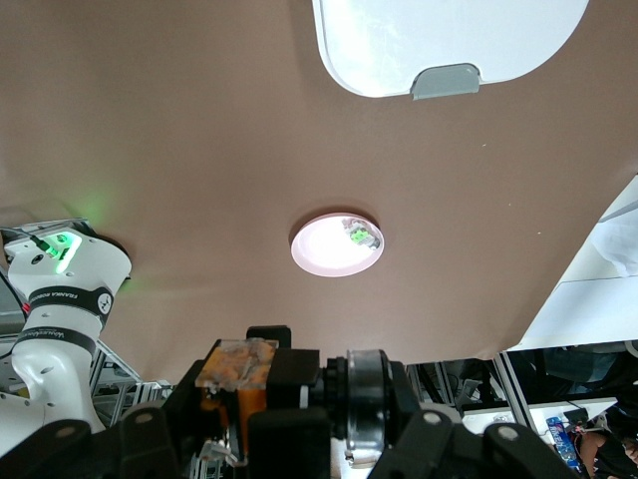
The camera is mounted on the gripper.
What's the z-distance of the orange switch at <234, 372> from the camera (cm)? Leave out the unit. 13.0
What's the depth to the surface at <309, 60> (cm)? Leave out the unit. 49.8
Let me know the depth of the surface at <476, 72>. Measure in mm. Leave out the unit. 363
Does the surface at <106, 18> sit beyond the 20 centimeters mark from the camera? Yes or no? Yes
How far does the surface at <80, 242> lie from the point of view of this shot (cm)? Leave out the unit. 69.1
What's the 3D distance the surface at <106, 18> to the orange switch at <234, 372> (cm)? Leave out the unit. 49.5
